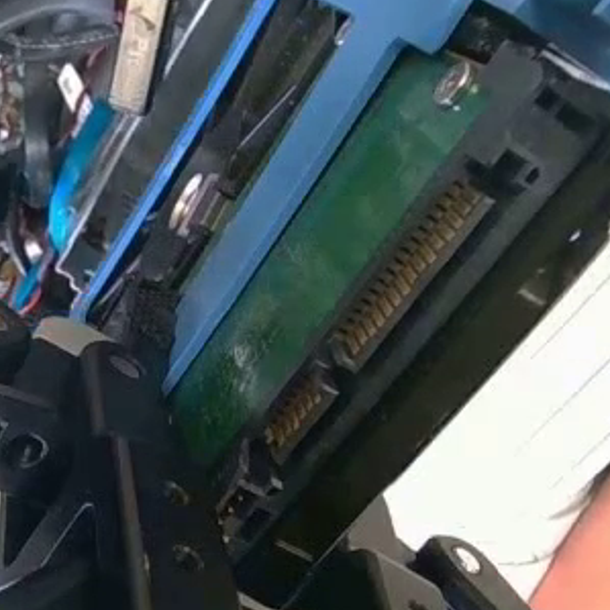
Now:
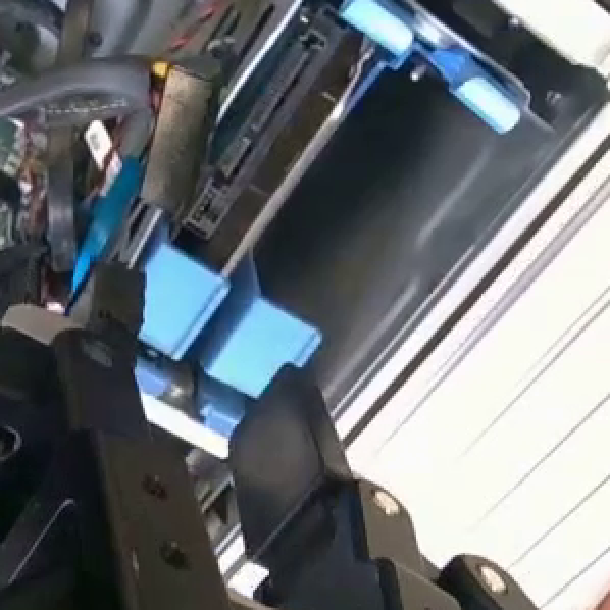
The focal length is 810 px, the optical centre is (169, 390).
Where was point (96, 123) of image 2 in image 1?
[68, 67]
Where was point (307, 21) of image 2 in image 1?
out of view
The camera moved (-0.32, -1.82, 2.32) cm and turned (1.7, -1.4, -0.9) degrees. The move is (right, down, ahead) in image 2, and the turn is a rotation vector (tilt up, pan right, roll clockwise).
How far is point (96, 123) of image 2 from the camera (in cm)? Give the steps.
Same point in image 1: (68, 67)
Lens distortion: small
Without the rotation = (68, 67) rotated by (-1.7, 1.4, 0.9) degrees = (94, 94)
Shift in y = 94 - 123 = -29 px
Pixels from centre = 94 - 390 = -296 px
Depth = (focal length · move down - pixels from centre · move ahead) / shift = (810 · (-1.82) - (-296) · 2.32) / (-29) = (-1474.2 - (-686.72)) / (-29) = -787.48 / (-29) = 27.2 cm
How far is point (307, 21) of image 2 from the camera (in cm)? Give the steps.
Same point in image 1: out of view, so can't triangulate
Estimated depth ≈ 17.9 cm
